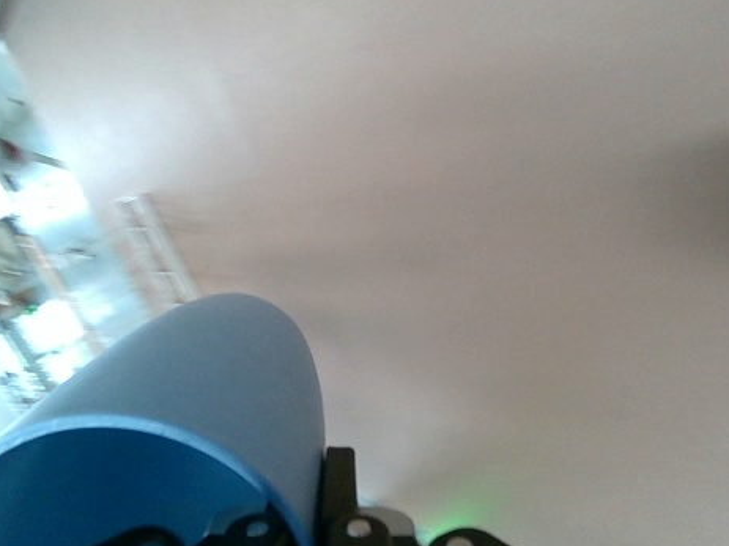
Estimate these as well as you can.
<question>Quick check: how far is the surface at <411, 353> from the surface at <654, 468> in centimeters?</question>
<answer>25.1 centimeters</answer>
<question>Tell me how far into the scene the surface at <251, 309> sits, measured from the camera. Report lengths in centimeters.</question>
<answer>18.6 centimeters</answer>
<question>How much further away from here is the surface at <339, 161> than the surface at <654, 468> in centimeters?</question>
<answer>9.9 centimeters</answer>
